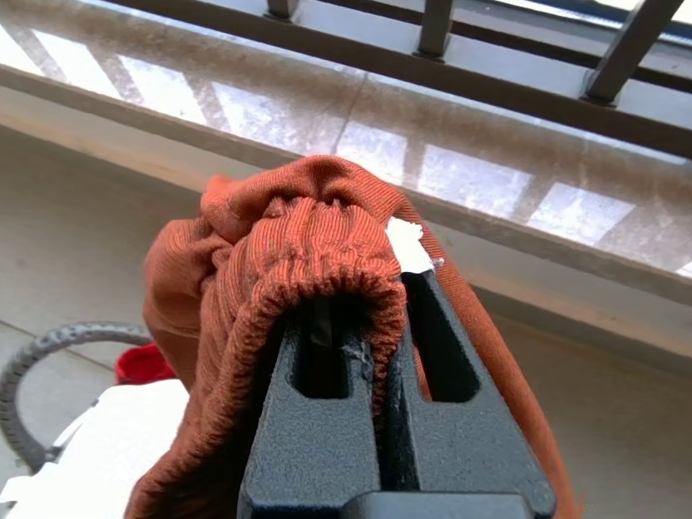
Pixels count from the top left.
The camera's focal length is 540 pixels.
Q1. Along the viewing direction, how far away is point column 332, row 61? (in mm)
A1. 496 millimetres from the camera.

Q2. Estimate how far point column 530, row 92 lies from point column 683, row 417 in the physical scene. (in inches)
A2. Estimated: 17.9 inches.

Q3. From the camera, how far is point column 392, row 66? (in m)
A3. Close to 0.437 metres.

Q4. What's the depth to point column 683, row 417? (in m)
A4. The camera is 0.639 metres from point column 683, row 417.

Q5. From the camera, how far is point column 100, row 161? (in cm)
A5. Somewhere near 71.9 centimetres.

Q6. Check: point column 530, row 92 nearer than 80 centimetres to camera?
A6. Yep.

